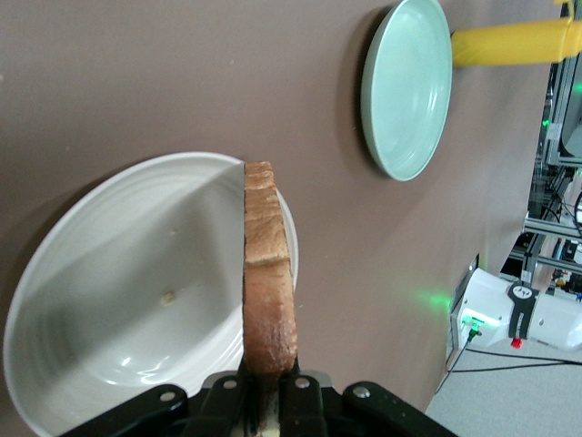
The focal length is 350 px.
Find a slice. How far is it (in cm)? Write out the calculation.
Location: (266, 273)
Edge pixels: (244, 272), (291, 271)
Size in pixels = √((291 - 244)² + (272 - 271)²) = 47 px
True size ≈ 1.7 cm
Distance from the camera = focal length × true size / size in pixels = 350 × 1.7 / 47 = 12.7 cm
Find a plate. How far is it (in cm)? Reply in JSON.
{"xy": [100, 301], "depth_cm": 20.5}
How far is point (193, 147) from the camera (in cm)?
23.6
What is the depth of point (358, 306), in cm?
46.2
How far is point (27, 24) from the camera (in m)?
0.161
